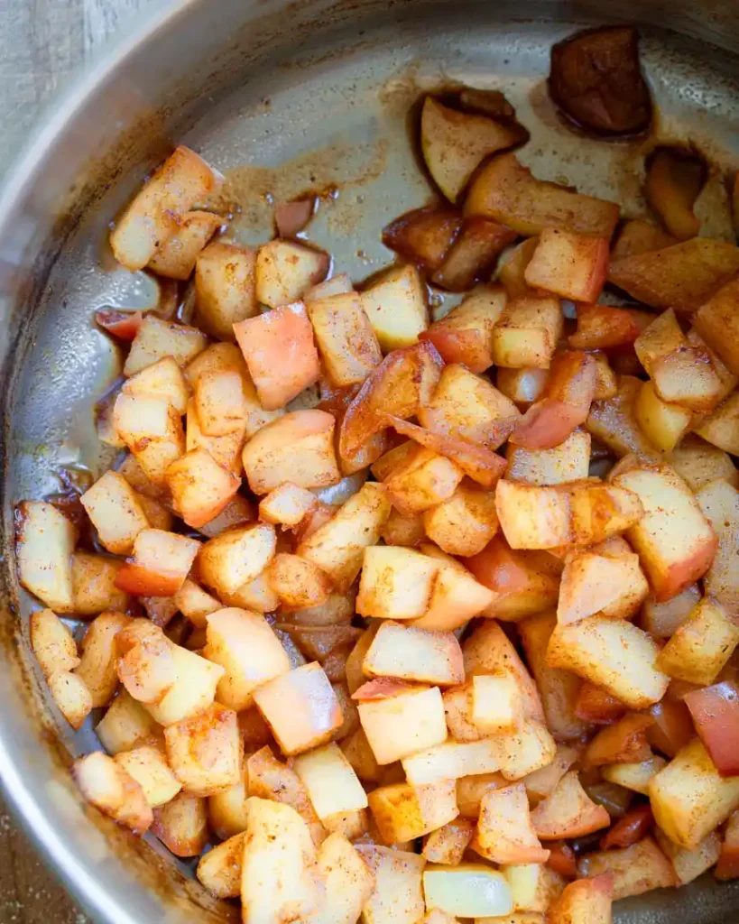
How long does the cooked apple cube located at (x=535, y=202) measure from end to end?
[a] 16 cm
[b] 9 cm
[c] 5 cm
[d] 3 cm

[d]

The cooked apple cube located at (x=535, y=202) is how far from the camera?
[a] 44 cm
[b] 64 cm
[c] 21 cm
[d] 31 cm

[d]

